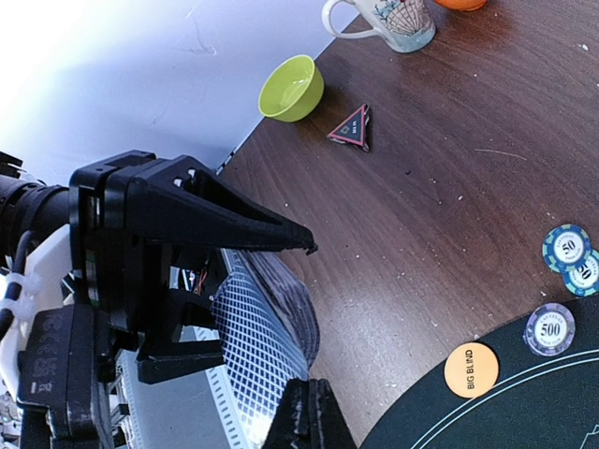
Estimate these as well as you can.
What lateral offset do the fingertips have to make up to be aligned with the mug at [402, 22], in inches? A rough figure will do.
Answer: It comes to 5 in right.
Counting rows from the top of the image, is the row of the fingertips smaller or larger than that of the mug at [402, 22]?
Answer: The row number is larger for the fingertips.
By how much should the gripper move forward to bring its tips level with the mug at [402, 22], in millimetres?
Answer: I'd say 332 mm.
